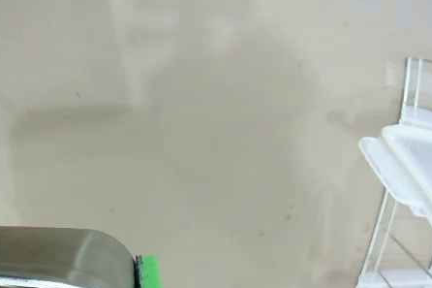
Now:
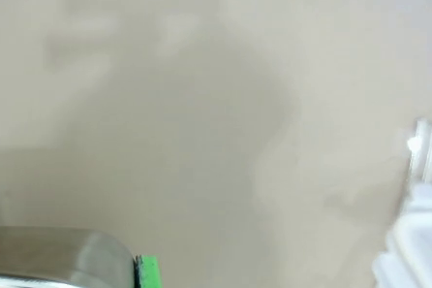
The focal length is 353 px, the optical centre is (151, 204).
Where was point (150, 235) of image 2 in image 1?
[192, 127]
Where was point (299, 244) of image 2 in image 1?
[310, 149]
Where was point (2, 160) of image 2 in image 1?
[86, 64]
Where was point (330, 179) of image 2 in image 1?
[333, 97]
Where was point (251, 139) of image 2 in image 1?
[268, 59]
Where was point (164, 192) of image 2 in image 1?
[203, 93]
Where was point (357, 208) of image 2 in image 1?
[358, 125]
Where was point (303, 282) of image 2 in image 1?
[315, 186]
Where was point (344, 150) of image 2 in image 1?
[342, 75]
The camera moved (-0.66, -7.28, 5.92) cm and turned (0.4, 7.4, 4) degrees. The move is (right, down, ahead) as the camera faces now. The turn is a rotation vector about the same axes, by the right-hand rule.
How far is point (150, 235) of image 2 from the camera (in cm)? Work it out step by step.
Same point in image 1: (192, 127)
Lens distortion: small
Without the rotation = (192, 127) rotated by (-0.4, -7.4, -4) degrees = (141, 129)
Parallax in y = 129 − 235 = -106 px
Pixels from centre = 129 − 204 = -75 px
Depth = (focal length × move down − pixels from centre × move ahead) / parallax = (353 × (-7.28) − (-75) × 5.92) / (-106) = (-2569.84 − (-444)) / (-106) = -2125.84 / (-106) = 20.1 cm
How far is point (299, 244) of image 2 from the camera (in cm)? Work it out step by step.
Same point in image 1: (310, 149)
Lens distortion: too large to triangulate
Depth by eye ≈ 20.6 cm
